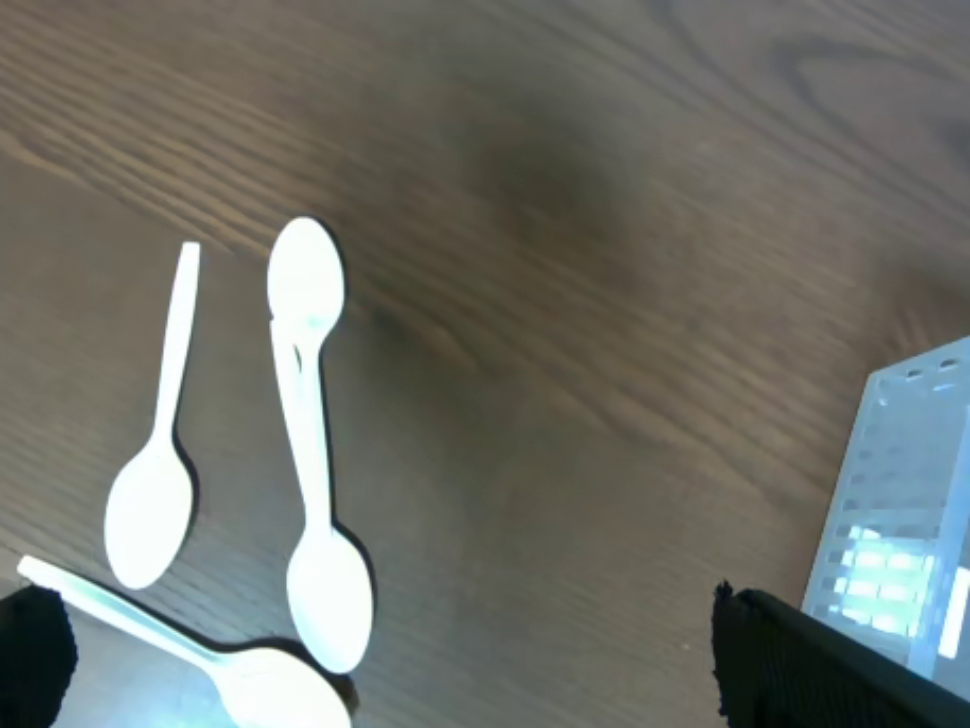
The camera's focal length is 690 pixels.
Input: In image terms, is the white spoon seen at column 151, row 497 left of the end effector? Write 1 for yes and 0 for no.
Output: 1
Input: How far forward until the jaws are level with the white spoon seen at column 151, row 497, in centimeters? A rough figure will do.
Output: 20
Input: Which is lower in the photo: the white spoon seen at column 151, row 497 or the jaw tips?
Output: the jaw tips
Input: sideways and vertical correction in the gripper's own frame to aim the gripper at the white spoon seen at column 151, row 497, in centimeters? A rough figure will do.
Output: 11 left / 12 down
